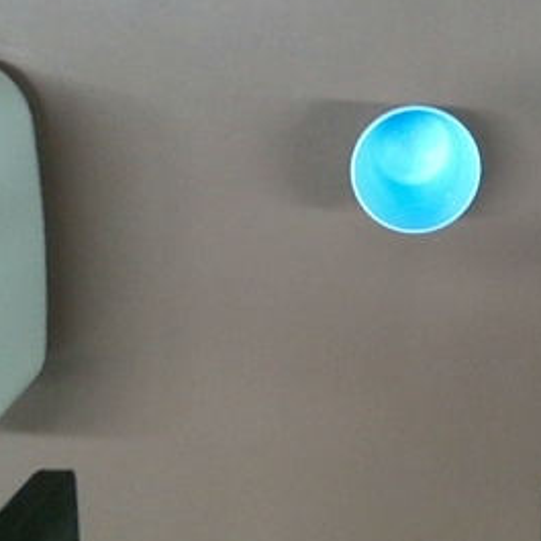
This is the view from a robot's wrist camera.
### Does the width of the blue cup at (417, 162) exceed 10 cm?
no

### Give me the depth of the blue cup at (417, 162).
22 in

